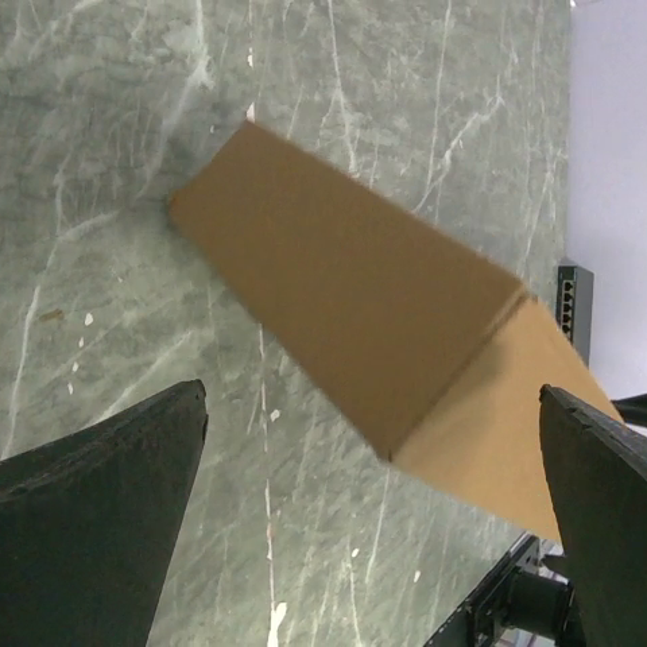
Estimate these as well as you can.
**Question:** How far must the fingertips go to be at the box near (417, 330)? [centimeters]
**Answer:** 2.7 centimeters

